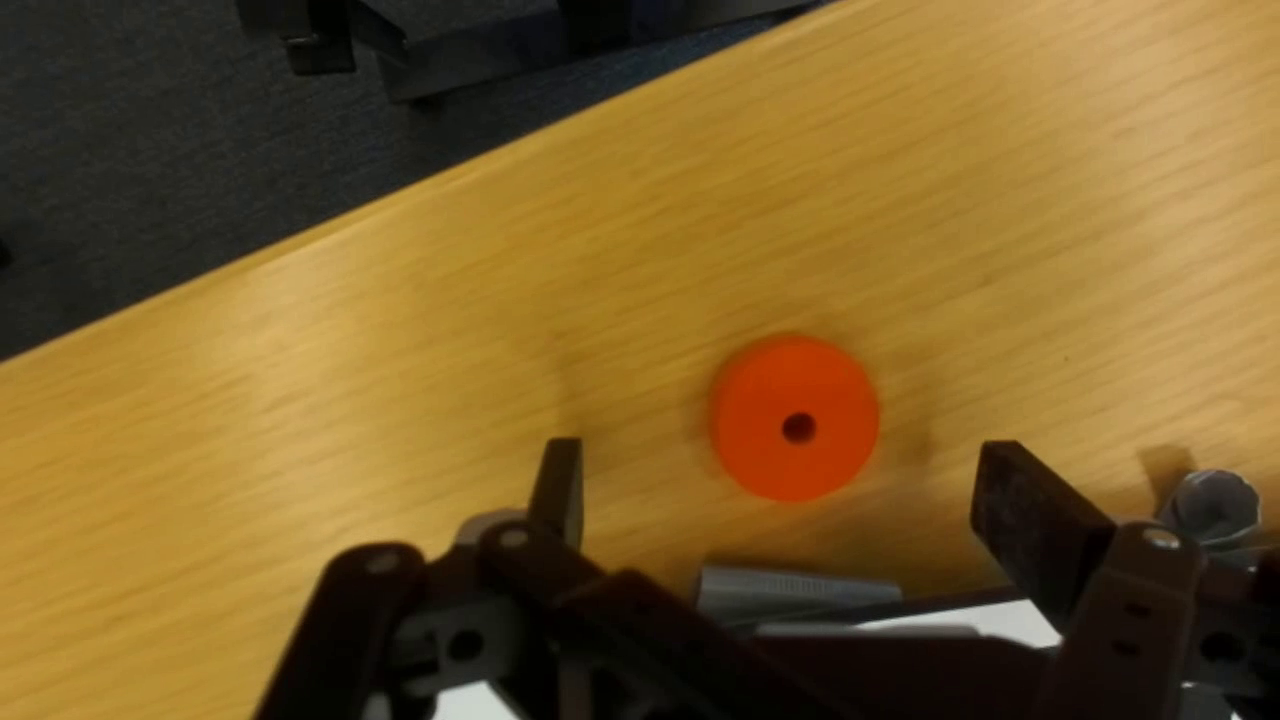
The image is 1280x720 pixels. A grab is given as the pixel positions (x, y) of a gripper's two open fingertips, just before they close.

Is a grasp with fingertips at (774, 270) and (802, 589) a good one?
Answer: No

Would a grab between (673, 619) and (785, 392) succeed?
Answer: No

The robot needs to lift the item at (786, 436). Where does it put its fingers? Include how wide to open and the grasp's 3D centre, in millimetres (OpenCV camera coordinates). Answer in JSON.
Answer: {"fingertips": [[677, 483], [903, 341]], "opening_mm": 59, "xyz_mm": [32, 11, 165]}

